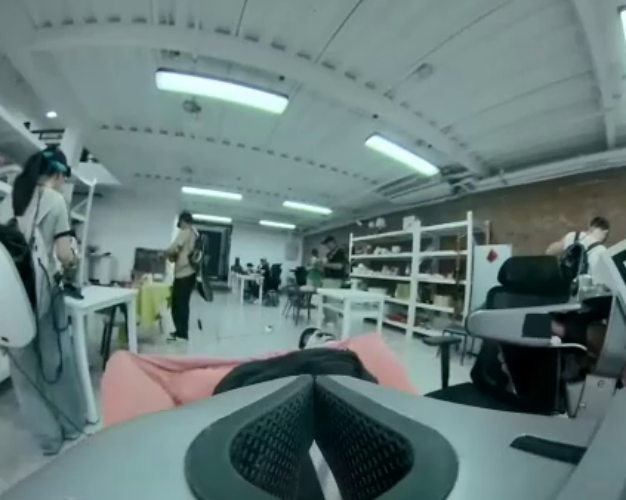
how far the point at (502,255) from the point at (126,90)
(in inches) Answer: 198.0 in
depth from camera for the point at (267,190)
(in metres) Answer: 5.314 m
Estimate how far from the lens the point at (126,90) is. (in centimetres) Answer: 188.5 cm
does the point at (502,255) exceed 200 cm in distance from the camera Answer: yes
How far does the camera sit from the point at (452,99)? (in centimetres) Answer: 198.1 cm
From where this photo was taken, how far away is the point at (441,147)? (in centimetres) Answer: 260.5 cm
